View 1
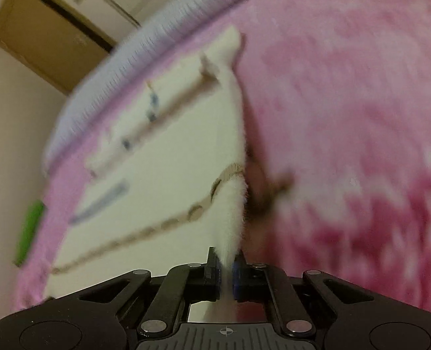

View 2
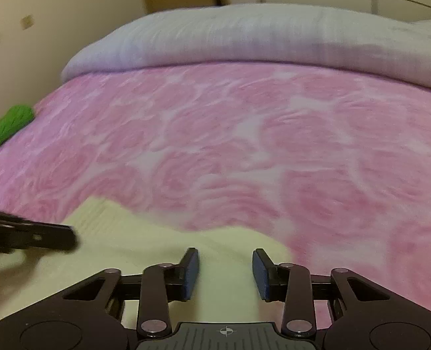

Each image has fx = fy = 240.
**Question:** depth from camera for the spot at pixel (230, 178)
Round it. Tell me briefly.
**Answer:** Around 27 cm.

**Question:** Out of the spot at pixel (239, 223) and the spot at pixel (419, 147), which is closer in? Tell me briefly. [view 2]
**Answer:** The spot at pixel (239, 223), by the look of it.

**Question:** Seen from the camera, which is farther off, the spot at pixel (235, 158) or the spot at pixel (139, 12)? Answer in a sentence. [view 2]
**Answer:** The spot at pixel (139, 12) is the more distant one.

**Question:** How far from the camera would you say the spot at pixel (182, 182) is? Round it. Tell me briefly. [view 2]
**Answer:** Close to 28 cm.

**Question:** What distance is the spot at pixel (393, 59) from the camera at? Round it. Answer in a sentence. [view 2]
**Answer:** It's roughly 39 cm from the lens.

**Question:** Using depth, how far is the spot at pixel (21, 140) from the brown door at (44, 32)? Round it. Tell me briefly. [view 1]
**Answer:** 99 cm or so.

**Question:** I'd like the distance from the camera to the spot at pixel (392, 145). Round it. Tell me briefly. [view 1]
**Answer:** 15 cm, roughly.

